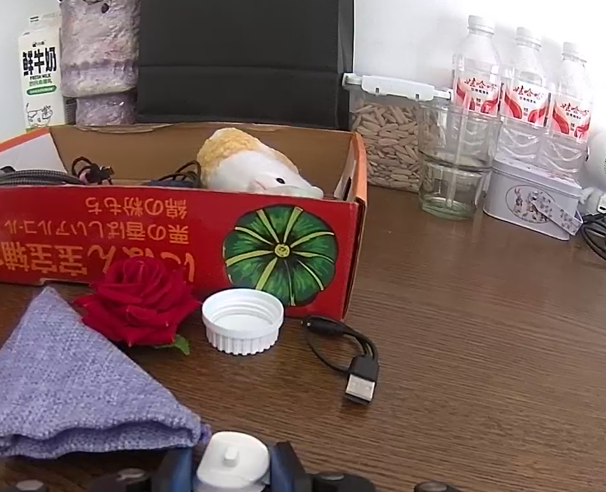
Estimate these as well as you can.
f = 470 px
**Give the depth of pixel (527, 177) relative to the camera.**
around 46.5cm

**Give the depth of the white round cap near (231, 466) relative to the camera.**
around 13.9cm

**Give the depth of pixel (393, 482) relative to the camera.**
around 16.1cm

**Give the depth of pixel (488, 126) relative to the camera.**
around 42.1cm

**Give the depth of pixel (290, 395) relative to the camera.**
around 20.2cm

**Give the depth of pixel (469, 182) relative to the camera.**
around 45.0cm

**Is pixel (54, 54) nearer the camera than pixel (581, 430) is? Return a boolean.**
false

